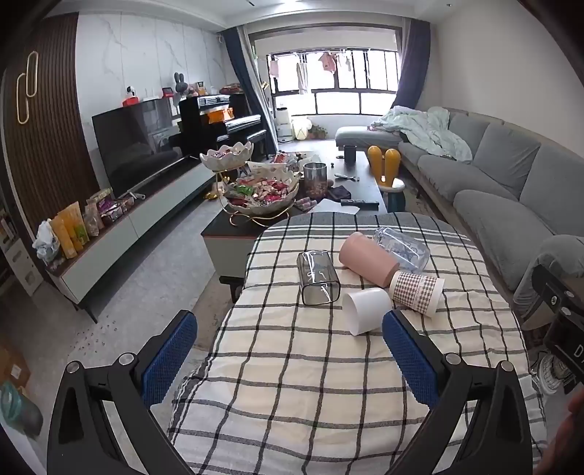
How far into the scene is the spot at (356, 110), counting from the camera? Roughly is fine.
Answer:
13 ft
How far into the scene is the spot at (321, 237), counting from the camera? Roughly is fine.
Answer:
2 ft
How far into the scene is the spot at (225, 77), counting from the camera? Roughly is fine.
Answer:
9 ft
How far into the scene is the spot at (377, 65), counting from the camera? Roughly is fine.
Answer:
10 ft
How far into the scene is the spot at (237, 108), counting from the camera? Roughly is fine.
Answer:
10 ft
In the actual world, the spot at (356, 110) is how far from the spot at (237, 108)? Roughly is fine.
Answer:
8 ft
Which is farther from the spot the photo was taken from, the spot at (204, 429) or the spot at (283, 276)?
Answer:
The spot at (283, 276)
